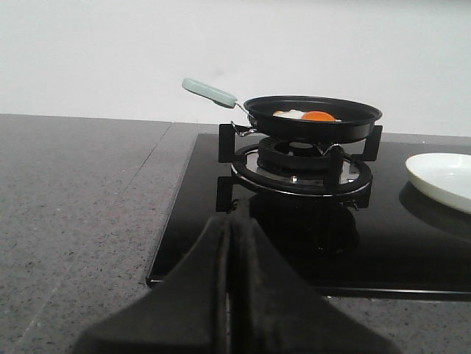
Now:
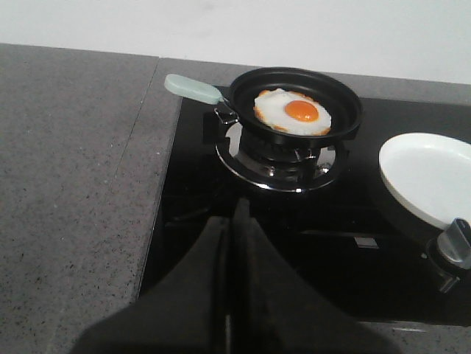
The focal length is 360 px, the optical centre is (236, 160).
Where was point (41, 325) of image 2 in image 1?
[26, 303]
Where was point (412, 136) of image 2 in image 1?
[435, 155]
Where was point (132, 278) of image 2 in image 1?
[142, 262]
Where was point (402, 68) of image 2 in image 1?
[407, 124]
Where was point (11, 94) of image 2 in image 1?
[26, 141]
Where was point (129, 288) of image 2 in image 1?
[139, 271]
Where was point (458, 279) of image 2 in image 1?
out of view
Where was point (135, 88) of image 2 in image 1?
[149, 138]
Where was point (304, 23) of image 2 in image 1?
[307, 84]
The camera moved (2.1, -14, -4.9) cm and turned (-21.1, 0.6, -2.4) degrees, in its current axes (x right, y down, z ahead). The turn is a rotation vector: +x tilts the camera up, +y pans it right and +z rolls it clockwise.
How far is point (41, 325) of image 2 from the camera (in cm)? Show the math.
Same point in image 1: (26, 303)
Lens distortion: small
Without the rotation = (26, 303) rotated by (21.1, -0.6, 2.4) degrees = (32, 156)
Parallax in y = 156 - 325 = -169 px
Pixels from centre = 156 - 160 = -4 px
Depth = (focal length × move down - pixels from centre × move ahead) / parallax = (360 × (-14) - (-4) × (-4.9)) / (-169) = (-5040 - 19.6) / (-169) = -5059.6 / (-169) = 29.9 cm
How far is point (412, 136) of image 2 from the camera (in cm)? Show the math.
Same point in image 1: (435, 155)
Lens distortion: small
Without the rotation = (435, 155) rotated by (21.1, -0.6, 2.4) degrees = (447, 25)
Parallax in y = 25 - 136 = -111 px
Pixels from centre = 25 - 160 = -135 px
Depth = (focal length × move down - pixels from centre × move ahead) / parallax = (360 × (-14) - (-135) × (-4.9)) / (-111) = (-5040 - 661.5) / (-111) = -5701.5 / (-111) = 51.4 cm
